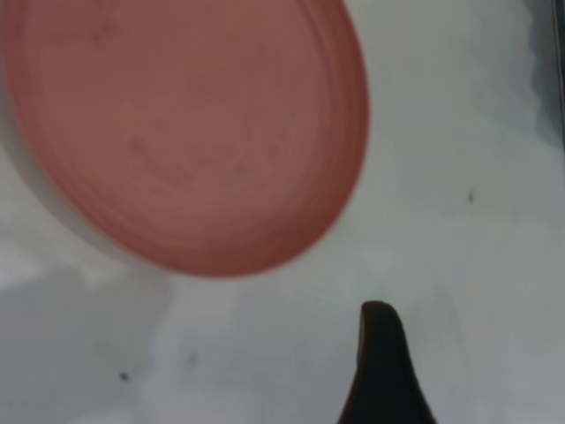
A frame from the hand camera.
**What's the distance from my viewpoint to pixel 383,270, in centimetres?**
About 36.0 centimetres.

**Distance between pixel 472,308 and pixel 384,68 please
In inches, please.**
Around 7.5 inches.

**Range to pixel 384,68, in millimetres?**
Looks like 371 millimetres.

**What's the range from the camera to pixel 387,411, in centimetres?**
It's roughly 8.5 centimetres from the lens.

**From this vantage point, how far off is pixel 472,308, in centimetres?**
Depth: 40.9 centimetres.

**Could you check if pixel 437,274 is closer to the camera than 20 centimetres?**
Nope

